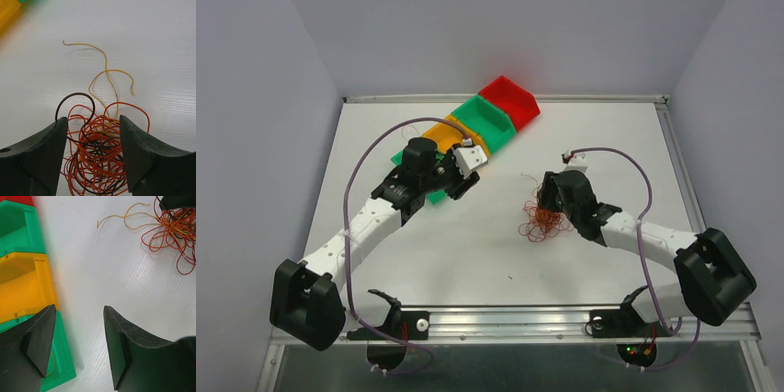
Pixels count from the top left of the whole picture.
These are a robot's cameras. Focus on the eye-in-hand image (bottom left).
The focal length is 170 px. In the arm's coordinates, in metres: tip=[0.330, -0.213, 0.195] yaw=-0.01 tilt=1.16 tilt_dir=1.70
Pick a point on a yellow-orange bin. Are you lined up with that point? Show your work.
Yellow-orange bin: at (1, 296)
Going straight down, the gripper lands at: (112, 320)
Offset right in the picture ≈ -0.250 m
Offset up in the picture ≈ 0.061 m
Picture right, in the arm's axes = (cos(yaw), sin(yaw)) = (cos(-0.01), sin(-0.01)) = (1.000, -0.010)
Picture up, in the arm's axes = (-sin(yaw), cos(yaw)) = (0.010, 1.000)
Move = offset right * picture right + offset up * picture up = -0.250 * (1.000, -0.010) + 0.061 * (0.010, 1.000) = (-0.249, 0.064) m
New position = tip + move = (0.330, -0.213) + (-0.249, 0.064) = (0.081, -0.149) m
Length of the move = sqrt((-0.249)^2 + 0.064^2) = 0.257 m
Lined up (within 0.02 m)? 0.257 >= 0.02, so no
